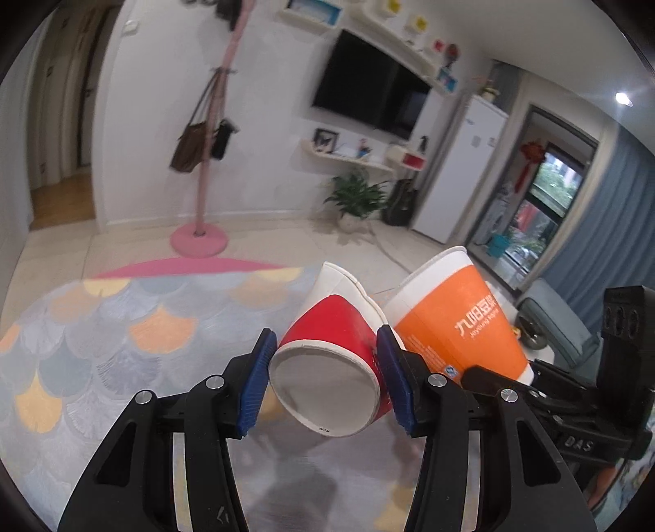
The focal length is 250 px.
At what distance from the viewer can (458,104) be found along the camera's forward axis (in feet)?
6.53

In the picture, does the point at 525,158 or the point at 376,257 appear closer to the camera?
the point at 376,257

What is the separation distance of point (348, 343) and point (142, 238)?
5.202 feet

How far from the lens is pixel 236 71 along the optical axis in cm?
100.3

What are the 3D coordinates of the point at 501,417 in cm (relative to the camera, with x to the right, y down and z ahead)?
(5.3, 4.4, 5.3)

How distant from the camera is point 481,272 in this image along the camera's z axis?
2.54 metres

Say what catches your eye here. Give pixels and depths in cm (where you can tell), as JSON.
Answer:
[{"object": "pink coat stand", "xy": [201, 242], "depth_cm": 133.9}, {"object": "red cup", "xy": [332, 364], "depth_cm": 9.1}, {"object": "scalloped table", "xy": [102, 327]}]

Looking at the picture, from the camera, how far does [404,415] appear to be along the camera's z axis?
70 millimetres

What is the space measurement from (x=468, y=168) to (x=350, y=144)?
1275 millimetres

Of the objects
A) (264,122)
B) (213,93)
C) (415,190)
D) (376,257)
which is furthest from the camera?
(415,190)

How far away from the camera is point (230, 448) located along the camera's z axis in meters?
0.13

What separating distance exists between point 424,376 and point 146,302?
22.1cm

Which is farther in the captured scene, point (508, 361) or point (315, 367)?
point (508, 361)

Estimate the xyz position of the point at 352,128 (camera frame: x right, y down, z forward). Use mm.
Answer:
(185, -1075, 1674)

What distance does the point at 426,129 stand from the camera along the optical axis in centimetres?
204.9

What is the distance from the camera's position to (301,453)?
13.8 centimetres

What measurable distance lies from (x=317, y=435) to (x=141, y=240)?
1534 millimetres

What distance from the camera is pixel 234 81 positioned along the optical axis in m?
1.04
